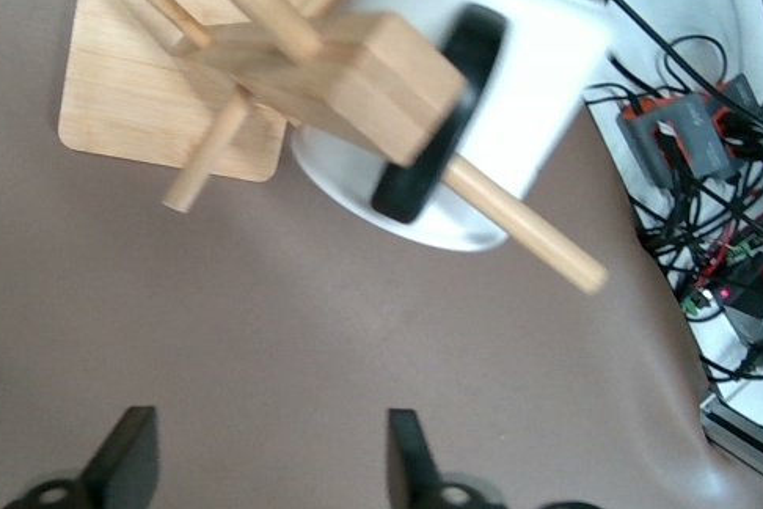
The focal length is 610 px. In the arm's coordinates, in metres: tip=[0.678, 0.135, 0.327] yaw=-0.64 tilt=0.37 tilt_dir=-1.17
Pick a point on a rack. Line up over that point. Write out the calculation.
Rack: pixel (319, 71)
Where the gripper would land: (157, 199)
Offset right in the picture ~ 0.018 m
Offset up in the picture ~ 0.100 m
Picture right, in the arm's axes = (cos(yaw), sin(yaw)) = (cos(-0.64), sin(-0.64)) = (0.802, -0.597)
Picture up, in the arm's axes = (-sin(yaw), cos(yaw)) = (0.597, 0.802)
Move = offset right * picture right + offset up * picture up = 0.018 * (0.802, -0.597) + 0.100 * (0.597, 0.802) = (0.074, 0.069) m
New position = tip + move = (0.678, 0.135) + (0.074, 0.069) = (0.752, 0.204) m
Distance to move = sqrt(0.074**2 + 0.069**2) = 0.101 m
Lined up before the move (within 0.02 m)? 0.101 >= 0.02, so no
